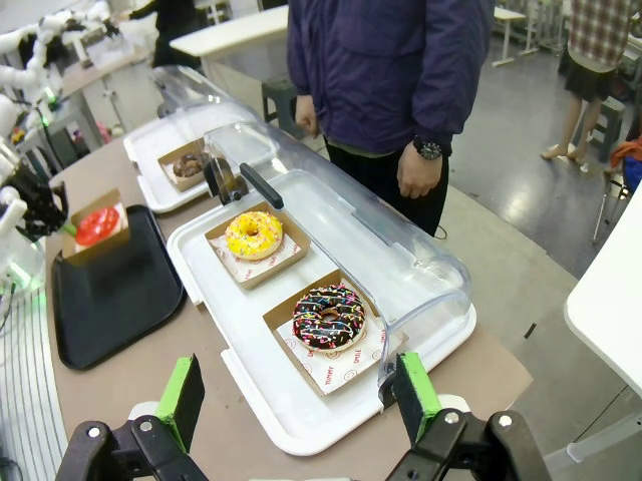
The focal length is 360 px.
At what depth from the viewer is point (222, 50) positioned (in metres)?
1.408

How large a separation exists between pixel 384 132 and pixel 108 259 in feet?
2.028

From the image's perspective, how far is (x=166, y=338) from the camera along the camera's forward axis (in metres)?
0.503

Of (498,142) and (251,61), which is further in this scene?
(251,61)

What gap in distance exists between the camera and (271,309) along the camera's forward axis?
0.477 metres

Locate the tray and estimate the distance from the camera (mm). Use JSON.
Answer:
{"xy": [111, 302], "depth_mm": 562}

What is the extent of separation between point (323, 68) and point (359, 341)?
568mm

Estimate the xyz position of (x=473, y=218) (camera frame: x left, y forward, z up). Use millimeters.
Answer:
(-768, 1720, 145)

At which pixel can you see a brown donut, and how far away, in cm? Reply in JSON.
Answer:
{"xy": [188, 166], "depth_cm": 76.1}

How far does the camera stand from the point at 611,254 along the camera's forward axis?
49.9 centimetres

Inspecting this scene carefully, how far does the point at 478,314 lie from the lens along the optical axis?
136.6cm

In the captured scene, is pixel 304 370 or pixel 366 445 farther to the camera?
pixel 304 370

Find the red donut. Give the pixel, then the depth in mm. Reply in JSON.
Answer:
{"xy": [96, 225], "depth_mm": 542}

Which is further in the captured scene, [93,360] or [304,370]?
[93,360]

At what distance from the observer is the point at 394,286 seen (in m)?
0.322

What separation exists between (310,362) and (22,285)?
92.6cm

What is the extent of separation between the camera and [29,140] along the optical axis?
160.4cm

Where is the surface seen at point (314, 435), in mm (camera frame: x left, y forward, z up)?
(8, 377, -214)

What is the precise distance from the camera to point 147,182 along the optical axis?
78.9cm

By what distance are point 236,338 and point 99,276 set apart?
1.107 ft
